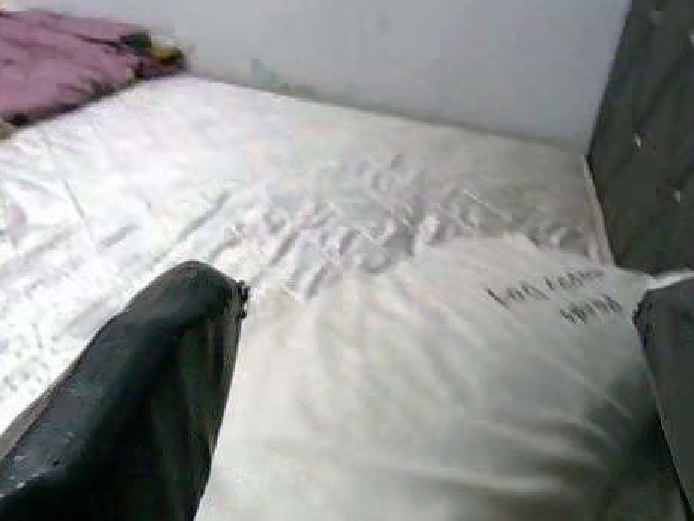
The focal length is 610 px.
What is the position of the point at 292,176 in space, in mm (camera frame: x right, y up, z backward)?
(-98, 152, -1138)

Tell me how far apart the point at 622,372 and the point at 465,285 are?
0.151 meters

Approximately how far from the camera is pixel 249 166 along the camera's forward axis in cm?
115.9

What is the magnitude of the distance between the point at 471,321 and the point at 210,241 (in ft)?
1.690

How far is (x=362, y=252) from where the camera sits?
0.927 metres

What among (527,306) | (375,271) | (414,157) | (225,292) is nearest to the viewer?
(225,292)

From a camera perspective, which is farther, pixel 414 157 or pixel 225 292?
pixel 414 157

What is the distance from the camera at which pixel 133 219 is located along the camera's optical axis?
37.17 inches

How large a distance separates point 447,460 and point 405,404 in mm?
49

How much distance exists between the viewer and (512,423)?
1.373 feet

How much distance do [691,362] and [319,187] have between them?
1.040 m

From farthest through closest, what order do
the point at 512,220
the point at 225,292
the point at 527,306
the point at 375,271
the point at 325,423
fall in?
the point at 512,220, the point at 375,271, the point at 527,306, the point at 325,423, the point at 225,292

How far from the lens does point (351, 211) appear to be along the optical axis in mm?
1038

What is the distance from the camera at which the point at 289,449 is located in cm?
38.6

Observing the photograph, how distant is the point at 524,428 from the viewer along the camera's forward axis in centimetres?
41.9

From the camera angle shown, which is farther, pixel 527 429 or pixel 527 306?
pixel 527 306

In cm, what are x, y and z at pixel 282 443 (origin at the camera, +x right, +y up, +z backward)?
(-4.1, -11.5, -39.0)

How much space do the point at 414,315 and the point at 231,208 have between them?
0.572 meters

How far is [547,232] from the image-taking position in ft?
3.406

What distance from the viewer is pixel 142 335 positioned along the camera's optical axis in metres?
0.074

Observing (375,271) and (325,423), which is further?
(375,271)

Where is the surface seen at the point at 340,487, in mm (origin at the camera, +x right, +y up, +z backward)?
(-3, -133, -360)
